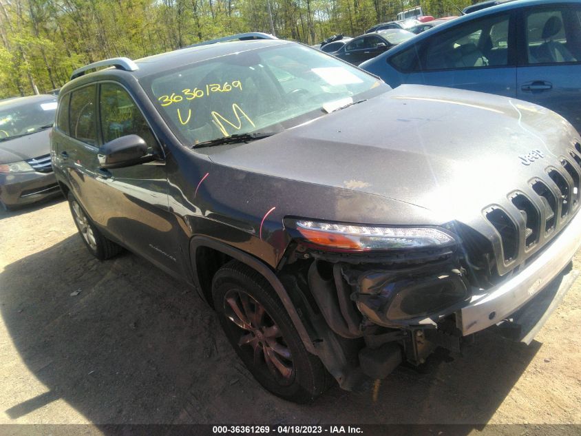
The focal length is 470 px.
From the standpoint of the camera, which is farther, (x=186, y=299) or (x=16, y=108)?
(x=16, y=108)

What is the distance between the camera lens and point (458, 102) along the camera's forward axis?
2.93 m

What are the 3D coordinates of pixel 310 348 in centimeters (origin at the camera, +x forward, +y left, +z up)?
(212, -9, -59)

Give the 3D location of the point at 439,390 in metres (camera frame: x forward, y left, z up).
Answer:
(2.49, -0.79, -0.92)

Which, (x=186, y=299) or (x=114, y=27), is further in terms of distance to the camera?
(x=114, y=27)

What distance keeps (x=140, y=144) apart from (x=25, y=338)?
88.6 inches

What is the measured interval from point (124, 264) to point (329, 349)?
3.31 metres

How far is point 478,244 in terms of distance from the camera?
5.98ft

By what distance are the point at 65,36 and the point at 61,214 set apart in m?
23.3

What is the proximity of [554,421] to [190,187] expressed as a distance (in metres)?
2.13

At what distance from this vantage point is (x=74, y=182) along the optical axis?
444 cm

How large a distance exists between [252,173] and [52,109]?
822 centimetres

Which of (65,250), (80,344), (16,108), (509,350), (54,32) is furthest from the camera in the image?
(54,32)

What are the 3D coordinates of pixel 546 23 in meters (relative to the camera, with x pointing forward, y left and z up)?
(4.23, -2.32, 1.76)

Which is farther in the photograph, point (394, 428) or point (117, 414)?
point (117, 414)

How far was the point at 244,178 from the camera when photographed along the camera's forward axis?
2305mm

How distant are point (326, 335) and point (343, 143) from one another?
3.27ft

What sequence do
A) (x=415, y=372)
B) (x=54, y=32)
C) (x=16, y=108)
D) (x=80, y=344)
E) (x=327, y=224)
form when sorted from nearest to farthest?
(x=327, y=224) → (x=415, y=372) → (x=80, y=344) → (x=16, y=108) → (x=54, y=32)

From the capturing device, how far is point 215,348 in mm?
3211

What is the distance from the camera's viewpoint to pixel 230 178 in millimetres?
2360

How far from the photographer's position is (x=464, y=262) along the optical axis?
1834 millimetres

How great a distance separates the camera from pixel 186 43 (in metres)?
30.9

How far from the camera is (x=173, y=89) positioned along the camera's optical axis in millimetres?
3044
